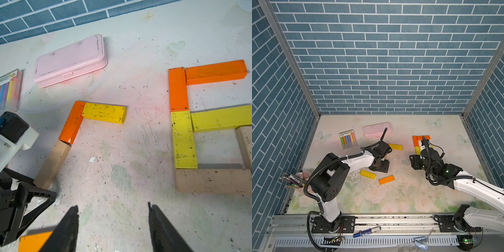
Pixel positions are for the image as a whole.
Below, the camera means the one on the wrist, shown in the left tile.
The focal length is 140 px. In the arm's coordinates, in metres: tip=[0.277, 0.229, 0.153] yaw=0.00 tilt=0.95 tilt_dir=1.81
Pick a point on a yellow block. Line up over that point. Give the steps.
Yellow block: at (104, 113)
Going straight down, the gripper lands at: (139, 208)
Offset right in the picture ~ -0.054 m
Offset up in the picture ~ 0.155 m
Picture right, in the arm's axes = (cos(yaw), sin(yaw)) = (cos(0.00), sin(0.00)) = (1.000, 0.000)
Picture up, in the arm's axes = (-sin(yaw), cos(yaw)) = (0.000, 1.000)
Move = offset right * picture right + offset up * picture up = -0.054 * (1.000, 0.000) + 0.155 * (0.000, 1.000) = (-0.054, 0.155) m
Target = tip + move = (0.277, 0.229) + (-0.054, 0.155) = (0.223, 0.384) m
Length of the move = sqrt((-0.054)**2 + 0.155**2) = 0.164 m
Lined up before the move (within 0.02 m)? 0.164 >= 0.02, so no
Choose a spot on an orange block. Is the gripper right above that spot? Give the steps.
Orange block: at (73, 122)
Going straight down, the gripper lands at: (139, 208)
Offset right in the picture ~ -0.122 m
Offset up in the picture ~ 0.148 m
Picture right, in the arm's axes = (cos(yaw), sin(yaw)) = (cos(0.00), sin(0.00)) = (1.000, 0.000)
Picture up, in the arm's axes = (-sin(yaw), cos(yaw)) = (0.000, 1.000)
Move = offset right * picture right + offset up * picture up = -0.122 * (1.000, 0.000) + 0.148 * (0.000, 1.000) = (-0.122, 0.148) m
Target = tip + move = (0.277, 0.229) + (-0.122, 0.148) = (0.155, 0.377) m
Length of the move = sqrt((-0.122)**2 + 0.148**2) = 0.192 m
Lined up (within 0.02 m)? 0.192 >= 0.02, so no
